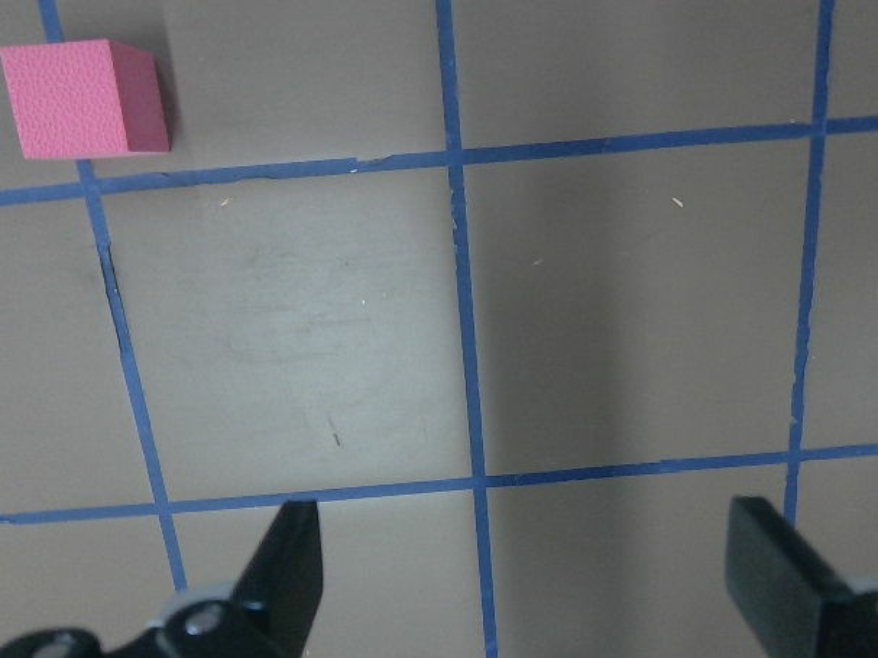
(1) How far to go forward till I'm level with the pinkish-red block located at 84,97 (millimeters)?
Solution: 238mm
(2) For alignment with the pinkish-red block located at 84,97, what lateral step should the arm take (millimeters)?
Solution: left 232mm
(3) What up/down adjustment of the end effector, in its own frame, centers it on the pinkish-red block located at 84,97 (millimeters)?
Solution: up 128mm
